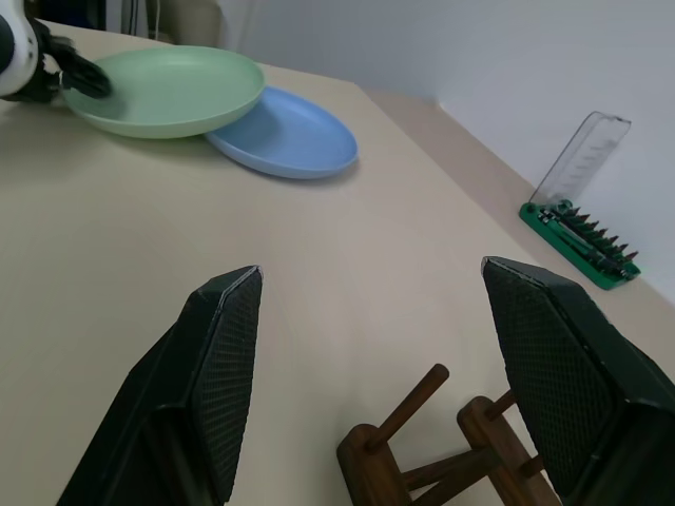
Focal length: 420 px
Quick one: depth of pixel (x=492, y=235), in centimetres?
49.4 centimetres.
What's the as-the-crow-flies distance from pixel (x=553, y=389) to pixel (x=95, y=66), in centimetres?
41.5 centimetres.
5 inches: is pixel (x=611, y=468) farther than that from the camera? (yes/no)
No.
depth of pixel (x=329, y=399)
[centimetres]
25.6 centimetres.
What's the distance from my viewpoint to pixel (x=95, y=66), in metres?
0.355 metres.
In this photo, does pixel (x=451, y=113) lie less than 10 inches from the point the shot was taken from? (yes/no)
No.
